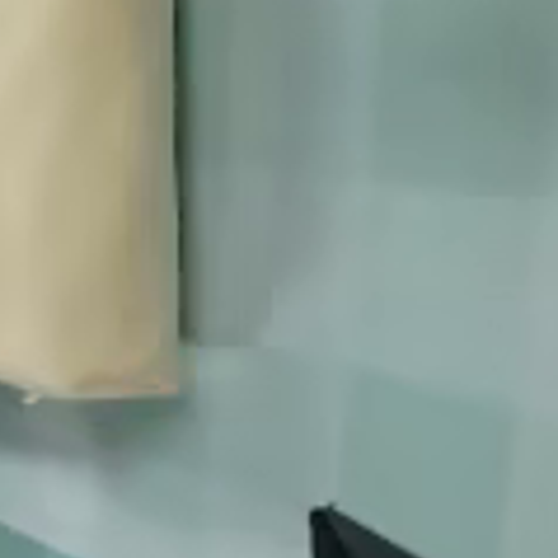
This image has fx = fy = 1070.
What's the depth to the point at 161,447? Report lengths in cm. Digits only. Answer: 28.0
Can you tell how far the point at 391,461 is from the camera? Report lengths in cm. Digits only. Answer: 23.8
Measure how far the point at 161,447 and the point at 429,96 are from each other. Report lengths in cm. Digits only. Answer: 11.7
